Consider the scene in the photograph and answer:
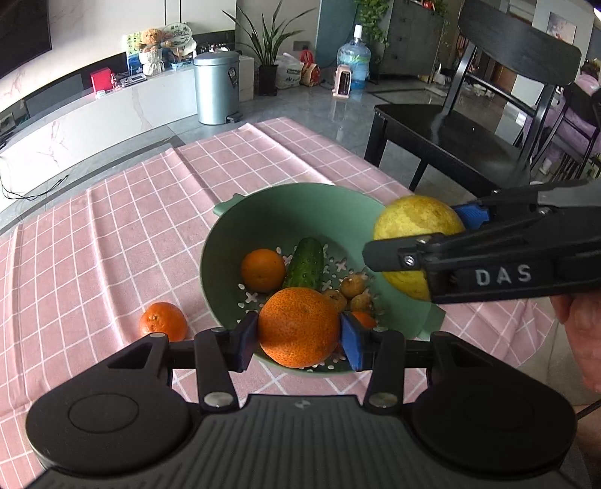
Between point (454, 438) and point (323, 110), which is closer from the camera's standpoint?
point (454, 438)

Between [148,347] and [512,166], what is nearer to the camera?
[148,347]

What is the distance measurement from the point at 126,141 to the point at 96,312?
1454 millimetres

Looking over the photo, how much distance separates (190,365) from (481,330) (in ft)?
1.06

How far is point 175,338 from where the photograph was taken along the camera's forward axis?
0.23 metres

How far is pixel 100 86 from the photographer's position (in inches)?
41.39

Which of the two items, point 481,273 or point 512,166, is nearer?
point 481,273

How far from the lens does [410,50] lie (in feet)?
7.19

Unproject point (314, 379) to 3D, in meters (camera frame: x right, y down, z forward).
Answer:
(0.012, 0.117, 0.239)

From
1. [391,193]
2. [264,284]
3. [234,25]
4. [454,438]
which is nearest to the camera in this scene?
[454,438]

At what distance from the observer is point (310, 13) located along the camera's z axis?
1.66 meters

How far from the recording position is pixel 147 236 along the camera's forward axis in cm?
32.8

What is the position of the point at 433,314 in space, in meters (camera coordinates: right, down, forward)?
(0.101, 0.049, 0.196)

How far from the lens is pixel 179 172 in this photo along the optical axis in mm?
420

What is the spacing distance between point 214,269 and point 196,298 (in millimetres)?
72

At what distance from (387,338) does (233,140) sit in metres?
0.50

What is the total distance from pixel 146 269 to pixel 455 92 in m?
0.98

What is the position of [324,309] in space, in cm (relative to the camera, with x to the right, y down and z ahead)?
(1.1, 2.9, 13.9)

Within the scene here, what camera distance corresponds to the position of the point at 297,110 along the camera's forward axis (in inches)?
64.08

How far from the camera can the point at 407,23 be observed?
74.04 inches

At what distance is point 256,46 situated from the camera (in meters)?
1.49

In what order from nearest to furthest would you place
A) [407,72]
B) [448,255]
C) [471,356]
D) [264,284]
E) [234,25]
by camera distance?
[471,356], [448,255], [264,284], [234,25], [407,72]

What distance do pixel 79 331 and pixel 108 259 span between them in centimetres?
10.4
